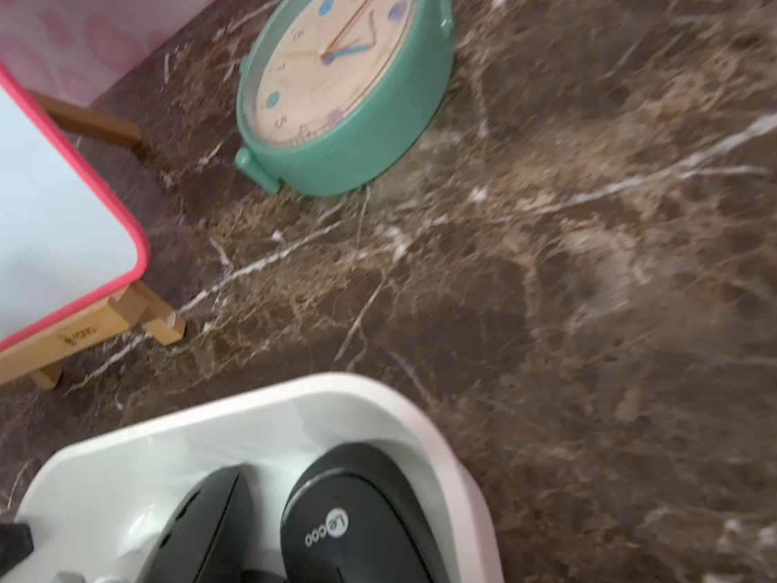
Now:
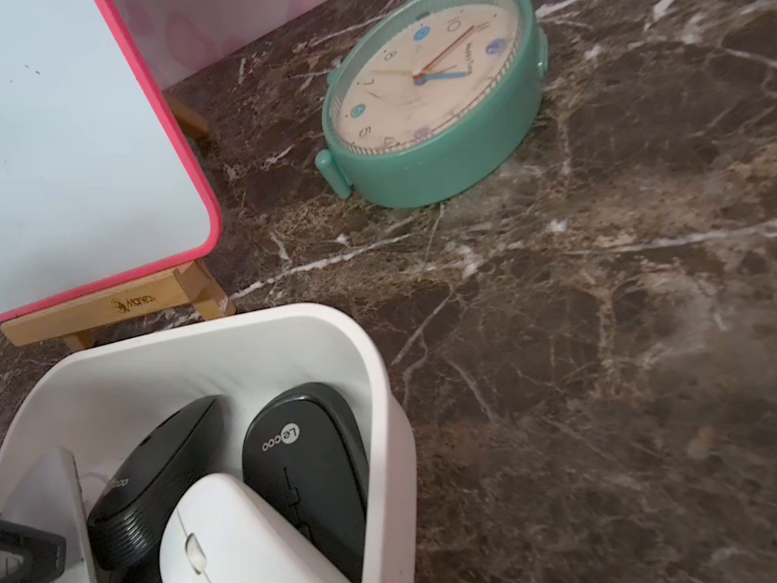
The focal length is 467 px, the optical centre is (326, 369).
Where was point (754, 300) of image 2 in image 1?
[672, 248]
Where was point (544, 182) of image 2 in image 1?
[463, 148]
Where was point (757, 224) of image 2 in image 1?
[671, 165]
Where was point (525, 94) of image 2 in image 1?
[432, 58]
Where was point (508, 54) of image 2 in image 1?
[406, 19]
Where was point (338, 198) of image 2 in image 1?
[268, 193]
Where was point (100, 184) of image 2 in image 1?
[20, 224]
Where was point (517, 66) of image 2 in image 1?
[416, 32]
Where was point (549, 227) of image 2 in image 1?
[471, 197]
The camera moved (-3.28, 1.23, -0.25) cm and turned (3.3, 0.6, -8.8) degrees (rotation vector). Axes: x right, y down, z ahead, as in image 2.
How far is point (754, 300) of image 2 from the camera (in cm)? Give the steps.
Same point in image 1: (672, 248)
Lens distortion: small
Without the rotation = (672, 248) rotated by (-3.3, -0.6, 8.8) degrees = (673, 330)
Shift in x = 673 - 754 = -81 px
Pixels from centre = 673 - 326 = 347 px
Depth = (focal length * move right - pixels from centre * move ahead) / shift = (467 * (-3.28) - 347 * (-0.25)) / (-81) = (-1531.76 - (-86.75)) / (-81) = -1445.01 / (-81) = 17.8 cm
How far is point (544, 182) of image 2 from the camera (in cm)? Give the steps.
Same point in image 1: (463, 148)
Lens distortion: small, but non-square pixels can throw off triangulation
Estimated depth: about 24.0 cm
